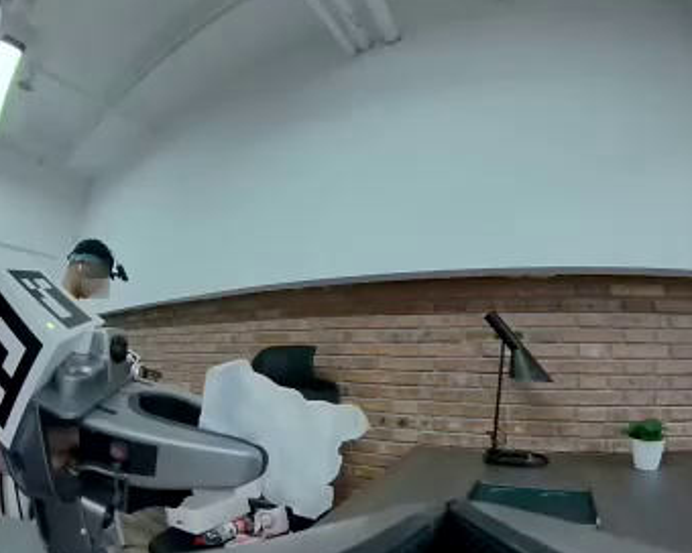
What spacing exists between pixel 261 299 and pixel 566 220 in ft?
4.96

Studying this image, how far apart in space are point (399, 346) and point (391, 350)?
0.134 feet

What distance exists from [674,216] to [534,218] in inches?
21.33

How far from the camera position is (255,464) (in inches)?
6.68

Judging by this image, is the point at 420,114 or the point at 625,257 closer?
the point at 625,257

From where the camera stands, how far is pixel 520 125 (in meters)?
1.12

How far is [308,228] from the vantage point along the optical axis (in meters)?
1.49

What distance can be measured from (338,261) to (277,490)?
1194mm

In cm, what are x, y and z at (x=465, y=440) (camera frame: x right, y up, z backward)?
(43.5, -62.9, -100.9)

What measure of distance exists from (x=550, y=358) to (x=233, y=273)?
1567mm

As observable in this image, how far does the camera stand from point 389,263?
122.9cm

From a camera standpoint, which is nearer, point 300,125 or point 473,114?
point 473,114

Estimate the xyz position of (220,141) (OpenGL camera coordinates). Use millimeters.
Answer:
(-863, 915, -2141)

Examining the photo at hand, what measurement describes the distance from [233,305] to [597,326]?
1.86 meters

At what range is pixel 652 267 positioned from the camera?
0.72m

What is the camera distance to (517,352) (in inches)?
33.92

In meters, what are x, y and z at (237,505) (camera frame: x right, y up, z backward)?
(-0.483, -0.843, -1.025)

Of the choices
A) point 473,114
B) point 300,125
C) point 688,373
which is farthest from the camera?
point 300,125

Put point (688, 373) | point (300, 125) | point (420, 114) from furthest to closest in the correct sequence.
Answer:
point (300, 125) → point (420, 114) → point (688, 373)

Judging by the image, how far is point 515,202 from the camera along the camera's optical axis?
1.04 metres

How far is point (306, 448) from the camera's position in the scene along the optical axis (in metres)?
0.19

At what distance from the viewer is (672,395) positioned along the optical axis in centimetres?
64.2

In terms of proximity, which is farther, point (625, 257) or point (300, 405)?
point (625, 257)
